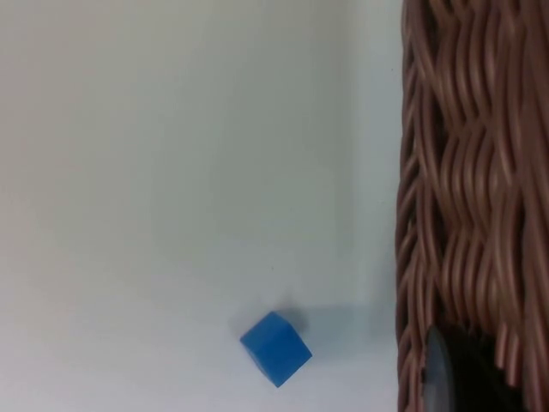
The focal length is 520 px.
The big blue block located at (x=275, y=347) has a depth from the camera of 12.9 in.
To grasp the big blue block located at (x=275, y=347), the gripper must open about 1.5 in.
